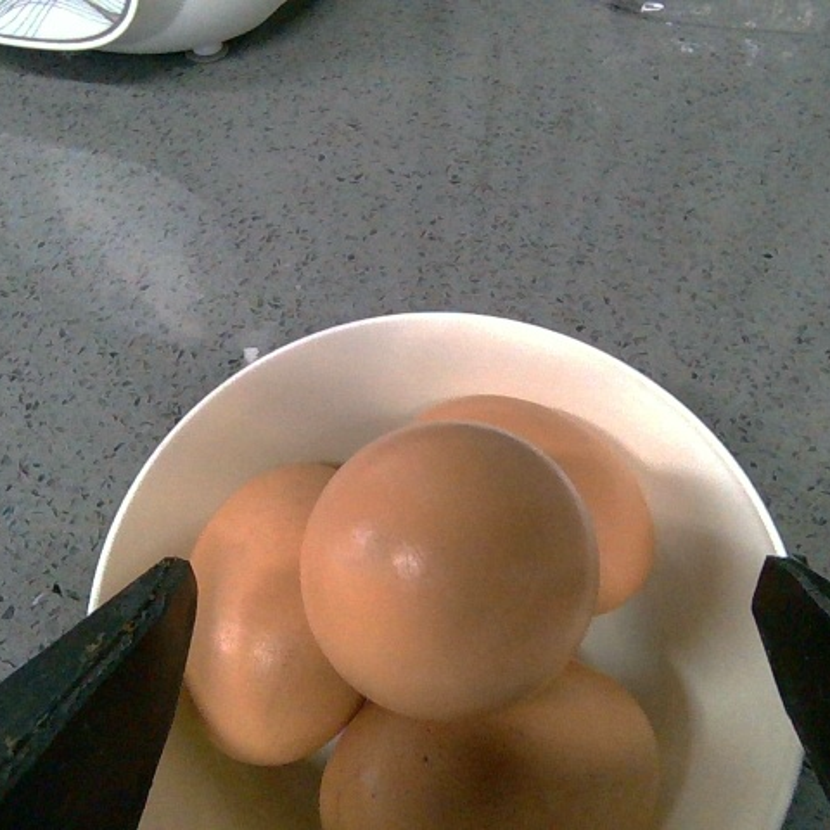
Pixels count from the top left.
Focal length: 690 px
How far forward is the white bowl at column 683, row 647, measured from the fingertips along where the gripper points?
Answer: About 15 mm.
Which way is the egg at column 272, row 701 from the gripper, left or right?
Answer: Left.
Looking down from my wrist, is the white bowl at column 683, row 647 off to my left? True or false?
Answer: False.
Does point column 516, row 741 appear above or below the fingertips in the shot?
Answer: Below.
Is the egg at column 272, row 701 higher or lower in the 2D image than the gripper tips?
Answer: Lower.
